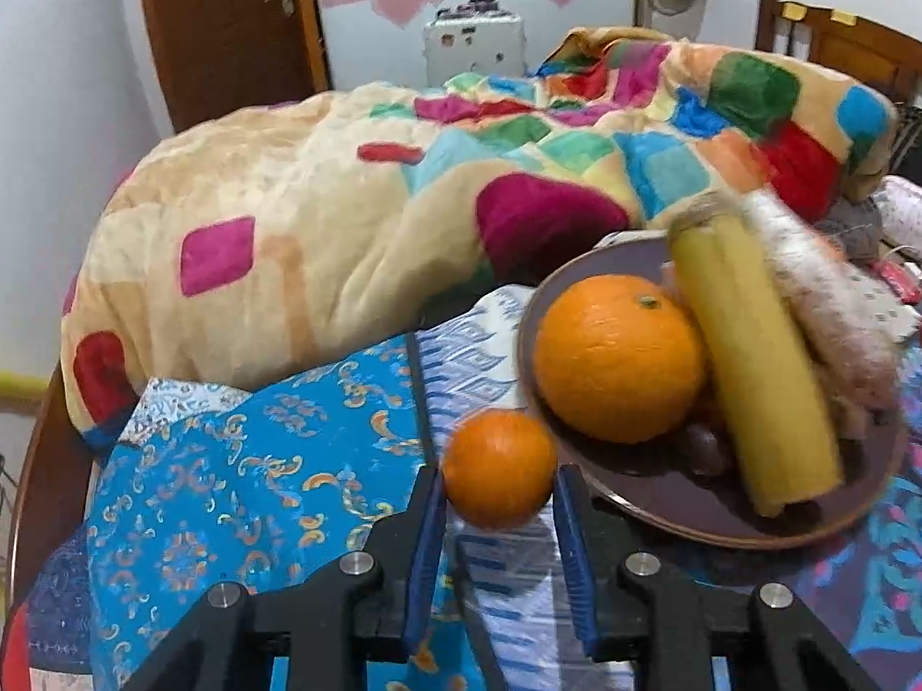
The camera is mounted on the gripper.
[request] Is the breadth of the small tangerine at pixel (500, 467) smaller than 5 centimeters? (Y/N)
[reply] Y
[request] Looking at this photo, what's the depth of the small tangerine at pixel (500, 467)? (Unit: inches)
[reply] 4.2 inches
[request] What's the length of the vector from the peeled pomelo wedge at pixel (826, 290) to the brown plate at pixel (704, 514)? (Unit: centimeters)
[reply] 8.7 centimeters
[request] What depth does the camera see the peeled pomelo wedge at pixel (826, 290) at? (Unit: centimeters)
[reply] 11.6 centimeters
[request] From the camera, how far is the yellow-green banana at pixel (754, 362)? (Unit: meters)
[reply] 0.124 meters
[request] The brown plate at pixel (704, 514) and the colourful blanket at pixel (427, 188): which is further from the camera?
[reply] the colourful blanket
